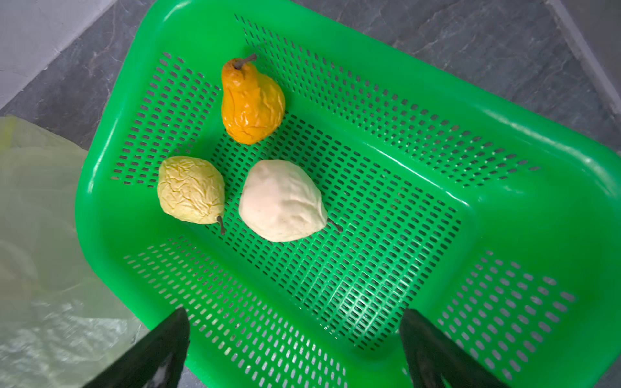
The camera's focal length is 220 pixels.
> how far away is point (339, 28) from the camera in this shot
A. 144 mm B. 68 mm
A
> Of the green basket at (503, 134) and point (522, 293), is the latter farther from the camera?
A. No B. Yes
B
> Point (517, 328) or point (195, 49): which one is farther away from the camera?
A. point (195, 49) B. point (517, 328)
A
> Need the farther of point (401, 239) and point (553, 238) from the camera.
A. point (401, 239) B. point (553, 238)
A
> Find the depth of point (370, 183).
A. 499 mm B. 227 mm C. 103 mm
B
